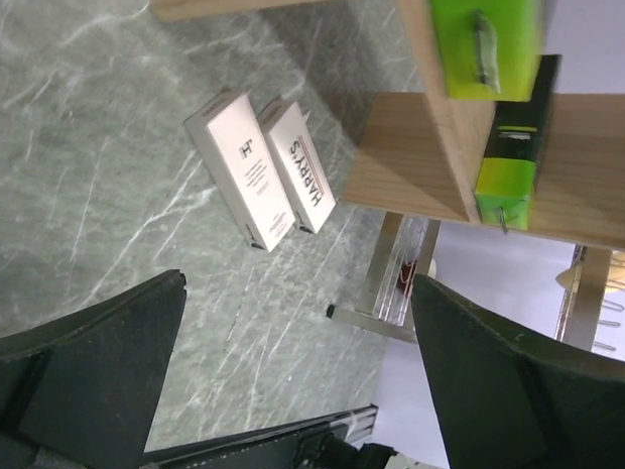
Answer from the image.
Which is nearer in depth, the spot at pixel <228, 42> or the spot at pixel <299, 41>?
spot at pixel <228, 42>

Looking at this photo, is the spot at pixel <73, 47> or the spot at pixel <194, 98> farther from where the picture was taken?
spot at pixel <194, 98>

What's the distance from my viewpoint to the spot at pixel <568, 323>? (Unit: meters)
0.522

